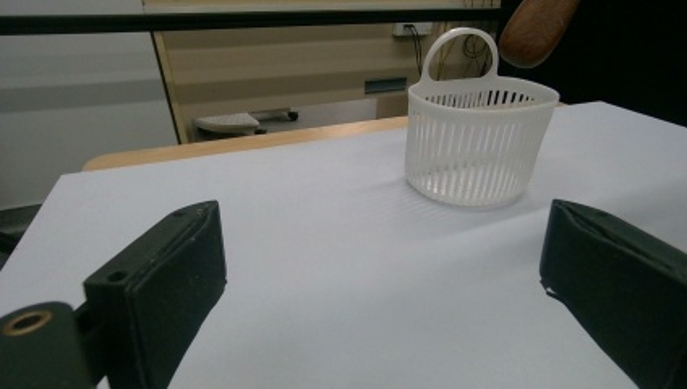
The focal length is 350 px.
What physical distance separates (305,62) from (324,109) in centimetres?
75.1

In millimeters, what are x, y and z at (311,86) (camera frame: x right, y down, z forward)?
(-135, -456, 1483)

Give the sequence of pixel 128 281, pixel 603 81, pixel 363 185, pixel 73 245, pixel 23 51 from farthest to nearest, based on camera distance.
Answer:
pixel 23 51 > pixel 603 81 > pixel 363 185 > pixel 73 245 > pixel 128 281

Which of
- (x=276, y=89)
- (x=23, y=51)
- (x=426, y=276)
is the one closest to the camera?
(x=426, y=276)

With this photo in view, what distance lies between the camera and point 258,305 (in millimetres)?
226

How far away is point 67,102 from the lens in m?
1.142

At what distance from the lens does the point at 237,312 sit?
0.221 metres

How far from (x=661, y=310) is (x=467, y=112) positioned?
232 millimetres

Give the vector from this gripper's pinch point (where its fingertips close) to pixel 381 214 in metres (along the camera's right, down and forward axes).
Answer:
(0.024, 0.010, 0.200)

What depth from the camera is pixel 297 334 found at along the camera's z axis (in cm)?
20.7

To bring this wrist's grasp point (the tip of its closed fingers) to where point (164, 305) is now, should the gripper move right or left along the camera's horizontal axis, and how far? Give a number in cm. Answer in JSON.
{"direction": "left", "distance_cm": 4.4}

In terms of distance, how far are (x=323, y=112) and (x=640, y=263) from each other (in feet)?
7.124

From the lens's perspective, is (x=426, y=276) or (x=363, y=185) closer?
(x=426, y=276)

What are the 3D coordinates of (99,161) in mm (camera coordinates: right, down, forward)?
(-317, -44, 454)

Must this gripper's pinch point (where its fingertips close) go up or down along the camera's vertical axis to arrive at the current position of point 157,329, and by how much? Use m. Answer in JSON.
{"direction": "down", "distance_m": 0.018}

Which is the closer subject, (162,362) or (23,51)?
(162,362)

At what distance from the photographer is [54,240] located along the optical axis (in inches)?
10.93

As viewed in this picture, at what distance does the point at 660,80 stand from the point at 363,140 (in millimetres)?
800

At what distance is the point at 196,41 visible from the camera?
1.227m

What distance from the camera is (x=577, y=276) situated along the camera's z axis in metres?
0.078

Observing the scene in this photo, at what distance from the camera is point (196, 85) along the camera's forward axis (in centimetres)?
130.7

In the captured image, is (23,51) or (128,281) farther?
(23,51)

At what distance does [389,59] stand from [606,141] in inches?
47.47

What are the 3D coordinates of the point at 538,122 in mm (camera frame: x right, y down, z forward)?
(162, -60, 290)

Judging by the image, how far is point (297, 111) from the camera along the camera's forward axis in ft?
7.279

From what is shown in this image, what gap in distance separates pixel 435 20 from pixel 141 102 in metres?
1.062

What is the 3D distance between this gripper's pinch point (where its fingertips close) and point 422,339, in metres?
0.125
